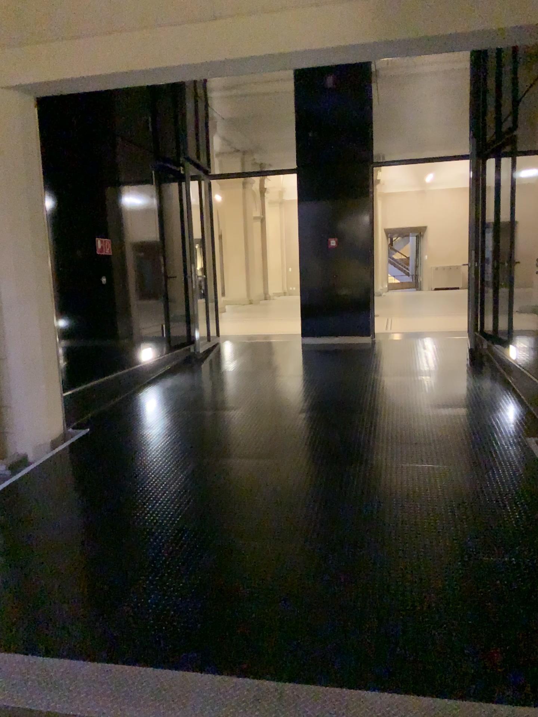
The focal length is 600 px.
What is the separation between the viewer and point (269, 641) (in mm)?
2344

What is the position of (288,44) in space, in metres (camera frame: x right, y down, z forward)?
(0.14, -2.12, 4.12)

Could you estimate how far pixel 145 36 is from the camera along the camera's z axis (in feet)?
14.1

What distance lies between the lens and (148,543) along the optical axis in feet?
10.4

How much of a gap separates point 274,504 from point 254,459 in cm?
69

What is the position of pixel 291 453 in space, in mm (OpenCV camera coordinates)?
(171, 748, 4324)

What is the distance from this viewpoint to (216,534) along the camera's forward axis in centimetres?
322

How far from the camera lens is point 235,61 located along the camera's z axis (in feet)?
13.9

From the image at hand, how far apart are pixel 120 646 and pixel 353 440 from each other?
252cm

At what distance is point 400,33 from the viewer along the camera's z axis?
13.0 feet

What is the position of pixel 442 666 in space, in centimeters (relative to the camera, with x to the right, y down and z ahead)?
(63, 115, 216)

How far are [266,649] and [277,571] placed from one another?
1.87ft

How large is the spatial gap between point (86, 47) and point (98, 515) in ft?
10.7

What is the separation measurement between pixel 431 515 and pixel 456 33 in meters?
3.06

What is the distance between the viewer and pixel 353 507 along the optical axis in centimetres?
347

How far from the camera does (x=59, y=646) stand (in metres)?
2.41

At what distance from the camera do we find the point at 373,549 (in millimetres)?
2992
